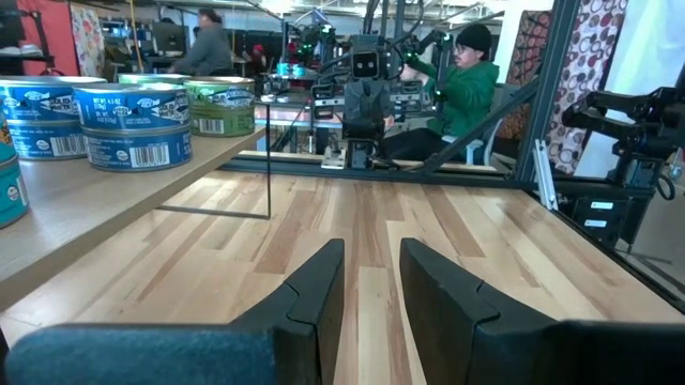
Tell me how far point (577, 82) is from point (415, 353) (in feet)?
8.949

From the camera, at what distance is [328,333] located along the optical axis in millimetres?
69

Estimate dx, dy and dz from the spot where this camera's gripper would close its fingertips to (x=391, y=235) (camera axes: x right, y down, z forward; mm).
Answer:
(56, 38, 381)

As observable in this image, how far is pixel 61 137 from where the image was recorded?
29.8cm

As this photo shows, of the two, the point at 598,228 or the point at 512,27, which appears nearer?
the point at 598,228

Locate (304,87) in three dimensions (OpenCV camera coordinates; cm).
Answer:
(-31.0, -83.4, 266.6)

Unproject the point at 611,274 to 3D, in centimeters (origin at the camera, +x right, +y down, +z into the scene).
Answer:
(33.1, 9.8, 42.4)

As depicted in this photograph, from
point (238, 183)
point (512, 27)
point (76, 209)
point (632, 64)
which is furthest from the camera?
point (512, 27)

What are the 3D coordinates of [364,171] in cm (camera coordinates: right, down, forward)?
(4.1, -5.0, 72.7)

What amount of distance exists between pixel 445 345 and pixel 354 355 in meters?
0.243

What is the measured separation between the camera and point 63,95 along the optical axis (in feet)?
0.953

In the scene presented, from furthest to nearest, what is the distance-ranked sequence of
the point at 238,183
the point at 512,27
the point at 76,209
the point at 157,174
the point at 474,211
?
the point at 512,27
the point at 238,183
the point at 474,211
the point at 157,174
the point at 76,209

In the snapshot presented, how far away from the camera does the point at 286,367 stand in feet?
0.125

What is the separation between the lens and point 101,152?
0.914ft

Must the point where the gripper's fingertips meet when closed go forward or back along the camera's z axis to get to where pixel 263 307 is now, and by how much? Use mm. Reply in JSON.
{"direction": "back", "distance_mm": 46}

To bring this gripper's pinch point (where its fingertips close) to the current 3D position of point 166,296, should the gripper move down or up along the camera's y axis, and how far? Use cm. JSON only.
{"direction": "down", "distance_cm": 8.3}

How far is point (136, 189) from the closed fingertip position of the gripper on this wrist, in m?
0.217

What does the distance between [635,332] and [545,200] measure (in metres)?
0.722

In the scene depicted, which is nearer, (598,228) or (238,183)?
(238,183)

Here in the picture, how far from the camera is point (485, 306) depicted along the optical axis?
0.210ft

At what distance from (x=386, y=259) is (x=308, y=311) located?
15.01 inches

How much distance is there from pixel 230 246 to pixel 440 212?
335 millimetres

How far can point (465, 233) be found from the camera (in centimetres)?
51.0

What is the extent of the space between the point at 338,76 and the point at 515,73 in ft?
11.115

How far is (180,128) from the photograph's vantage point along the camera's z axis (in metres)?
0.303

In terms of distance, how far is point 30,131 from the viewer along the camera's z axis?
0.289 metres

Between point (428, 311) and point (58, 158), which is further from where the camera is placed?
point (58, 158)
